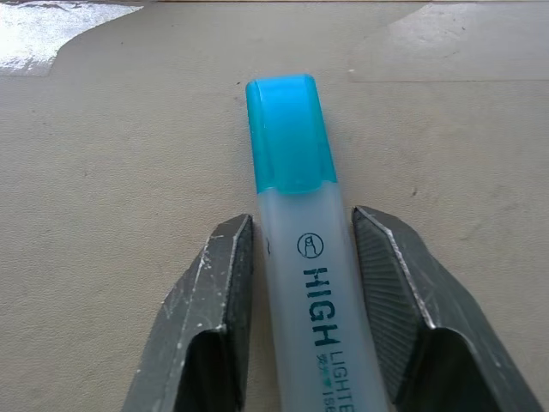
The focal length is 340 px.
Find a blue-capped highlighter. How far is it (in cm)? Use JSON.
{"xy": [295, 172], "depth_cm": 9.9}
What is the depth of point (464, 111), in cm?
13.0
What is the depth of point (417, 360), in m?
0.060
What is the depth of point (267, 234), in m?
0.092
